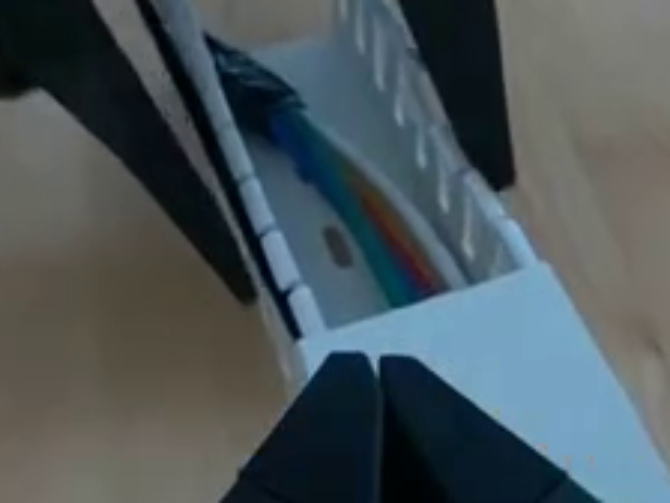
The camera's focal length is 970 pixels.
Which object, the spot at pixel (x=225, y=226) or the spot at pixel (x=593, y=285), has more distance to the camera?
The spot at pixel (x=593, y=285) is more distant.
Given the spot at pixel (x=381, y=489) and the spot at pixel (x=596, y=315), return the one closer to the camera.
The spot at pixel (x=381, y=489) is the nearer one.
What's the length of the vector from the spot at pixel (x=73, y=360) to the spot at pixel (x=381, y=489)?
~0.157 m
